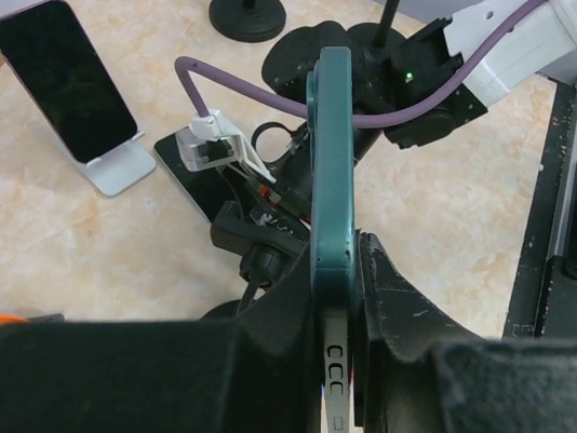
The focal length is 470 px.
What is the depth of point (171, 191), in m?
0.522
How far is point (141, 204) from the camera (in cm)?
50.7
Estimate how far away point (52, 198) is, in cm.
49.1
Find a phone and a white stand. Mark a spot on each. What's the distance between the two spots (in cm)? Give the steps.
Phone: pixel (39, 38), depth: about 41.2 cm
White stand: pixel (125, 165), depth: about 52.0 cm
Gap in the image plane: about 11.3 cm
Depth gap = 52.0 - 41.2 = 10.8 cm
Total distance = sqrt(gap in the image plane^2 + depth gap^2) = sqrt(11.3^2 + 10.8^2) = 15.6 cm
